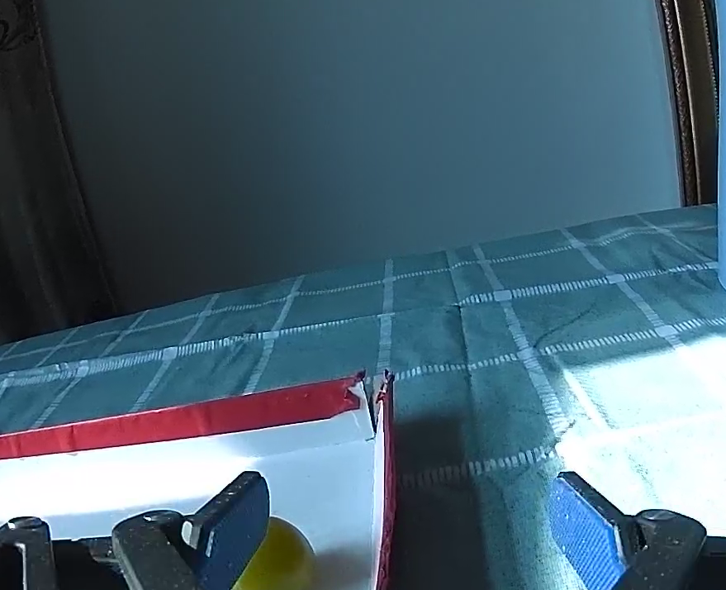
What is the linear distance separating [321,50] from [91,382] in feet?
2.64

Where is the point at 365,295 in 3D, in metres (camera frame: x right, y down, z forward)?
(0.002, 0.000, 0.543)

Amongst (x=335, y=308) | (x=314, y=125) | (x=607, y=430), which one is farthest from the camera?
(x=314, y=125)

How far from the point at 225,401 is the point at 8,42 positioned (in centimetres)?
129.7

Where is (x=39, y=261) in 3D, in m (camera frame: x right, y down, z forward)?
(-0.711, -0.082, 1.224)

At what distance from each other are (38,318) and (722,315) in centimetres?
129.3

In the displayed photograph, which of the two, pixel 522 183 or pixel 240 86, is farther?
pixel 240 86

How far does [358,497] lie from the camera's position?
27.1 centimetres

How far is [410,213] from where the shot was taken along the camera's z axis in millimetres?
1142

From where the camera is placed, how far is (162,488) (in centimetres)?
30.6

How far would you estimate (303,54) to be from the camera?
3.585ft

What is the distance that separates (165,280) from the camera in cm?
136.4

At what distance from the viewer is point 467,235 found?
3.681ft

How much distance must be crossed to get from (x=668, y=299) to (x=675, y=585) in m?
0.38

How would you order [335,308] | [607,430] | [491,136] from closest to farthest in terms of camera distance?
[607,430] → [335,308] → [491,136]

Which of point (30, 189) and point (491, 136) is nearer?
point (491, 136)

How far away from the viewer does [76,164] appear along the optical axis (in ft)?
4.35

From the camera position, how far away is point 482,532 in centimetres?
23.0

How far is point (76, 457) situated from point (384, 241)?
89.6 centimetres

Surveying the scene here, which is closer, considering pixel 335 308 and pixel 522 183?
pixel 335 308

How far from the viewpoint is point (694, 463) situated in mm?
233

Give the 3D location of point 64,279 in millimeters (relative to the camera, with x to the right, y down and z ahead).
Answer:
(-685, -43, 1304)

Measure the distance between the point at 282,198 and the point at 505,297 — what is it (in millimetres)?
813
